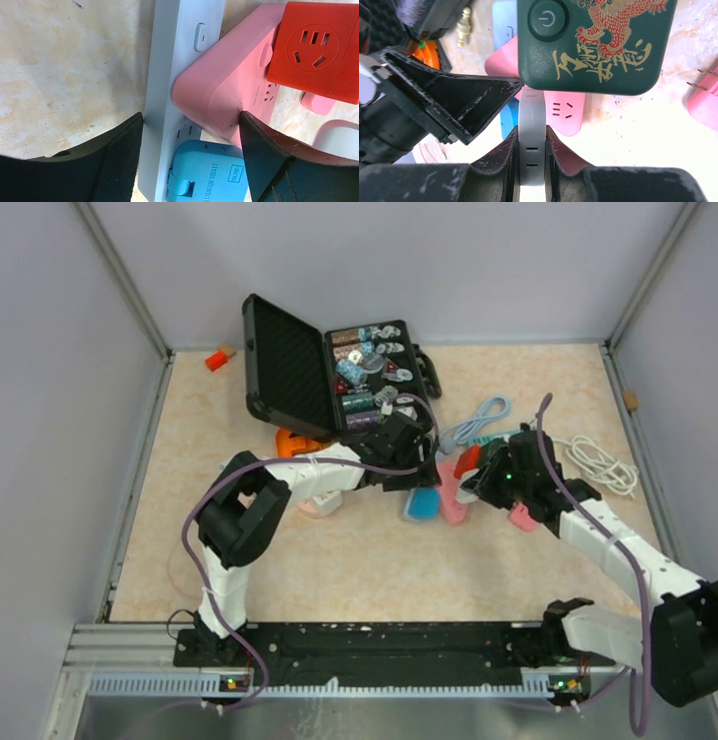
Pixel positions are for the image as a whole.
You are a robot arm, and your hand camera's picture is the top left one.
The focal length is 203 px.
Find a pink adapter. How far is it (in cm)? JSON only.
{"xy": [224, 84], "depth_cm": 11.9}
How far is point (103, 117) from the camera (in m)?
0.154
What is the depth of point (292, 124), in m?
0.279
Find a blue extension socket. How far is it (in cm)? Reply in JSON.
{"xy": [210, 174], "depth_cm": 14.3}
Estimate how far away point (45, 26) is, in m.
0.121
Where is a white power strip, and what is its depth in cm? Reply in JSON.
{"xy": [178, 61], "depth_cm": 12.6}
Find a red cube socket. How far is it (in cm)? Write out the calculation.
Location: (327, 47)
Edges: (315, 94), (341, 3)
Apparent size = sqrt((341 - 315)^2 + (94 - 3)^2) = 95 px
Actual size: about 5.8 cm
Depth = focal length * actual size / apparent size = 203 * 5.8 / 95 = 12.4 cm
